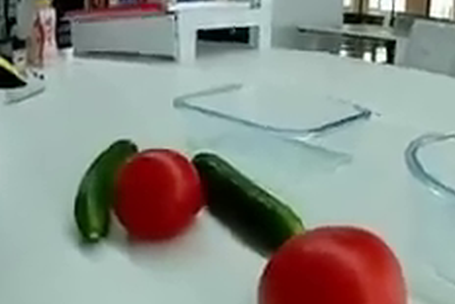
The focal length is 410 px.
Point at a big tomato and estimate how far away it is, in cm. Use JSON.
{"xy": [332, 301], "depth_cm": 17.2}
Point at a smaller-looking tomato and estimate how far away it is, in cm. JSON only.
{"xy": [157, 193], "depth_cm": 28.3}
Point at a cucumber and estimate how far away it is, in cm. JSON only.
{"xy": [248, 202], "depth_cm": 30.9}
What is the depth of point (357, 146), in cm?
49.8
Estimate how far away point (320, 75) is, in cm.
92.6
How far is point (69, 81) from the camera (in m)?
0.883
